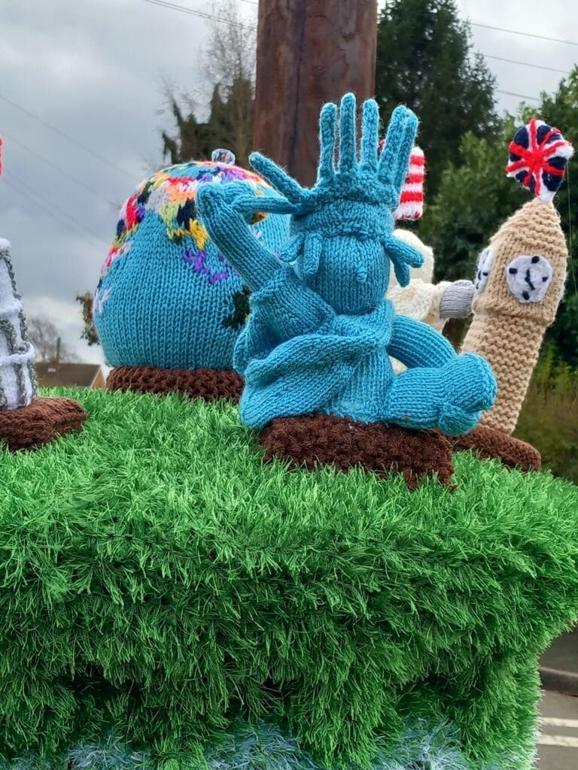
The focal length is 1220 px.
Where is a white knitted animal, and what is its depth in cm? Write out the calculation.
Position in the image: (428, 293)
Edges: (409, 230), (439, 330)
Size in pixels = √((439 − 409)² + (330 − 230)²) = 104 px
Physical size ≈ 9.1 cm
Distance = focal length × physical size ÷ size in pixels = 1220 × 9.1 ÷ 104 = 106.8 cm
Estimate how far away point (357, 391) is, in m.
0.82
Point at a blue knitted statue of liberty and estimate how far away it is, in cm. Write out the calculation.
Position in the image: (341, 292)
Edges: (322, 110), (382, 422)
Size in pixels = √((382 − 322)² + (422 − 110)²) = 318 px
Physical size ≈ 21.4 cm
Distance = focal length × physical size ÷ size in pixels = 1220 × 21.4 ÷ 318 = 82.1 cm
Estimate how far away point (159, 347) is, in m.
1.04
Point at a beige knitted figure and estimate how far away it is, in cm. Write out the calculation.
Position in the image: (517, 302)
Edges: (494, 427), (536, 198)
Size in pixels = √((536 − 494)² + (427 − 198)²) = 233 px
Physical size ≈ 18.2 cm
Distance = focal length × physical size ÷ size in pixels = 1220 × 18.2 ÷ 233 = 95.3 cm
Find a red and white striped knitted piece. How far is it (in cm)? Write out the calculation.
Position in the image: (412, 186)
Edges: (410, 219), (415, 147)
Size in pixels = √((415 − 410)² + (219 − 147)²) = 72 px
Physical size ≈ 6.5 cm
Distance = focal length × physical size ÷ size in pixels = 1220 × 6.5 ÷ 72 = 110.1 cm
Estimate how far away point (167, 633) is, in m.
0.71
